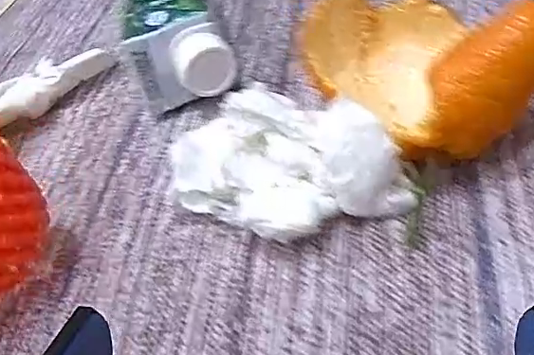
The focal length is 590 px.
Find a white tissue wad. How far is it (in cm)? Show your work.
Pixel: (274, 169)
Opposite edges: (170, 149), (411, 185)
Span in pixels = sqrt((411 - 170)**2 + (185 - 149)**2) = 244 px
Real span ~ 9.3 cm
Distance from the camera = focal length * real span / span in pixels = 590 * 9.3 / 244 = 22.5 cm
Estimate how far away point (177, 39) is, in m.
0.269
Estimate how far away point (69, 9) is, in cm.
45.9
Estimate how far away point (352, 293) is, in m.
0.191
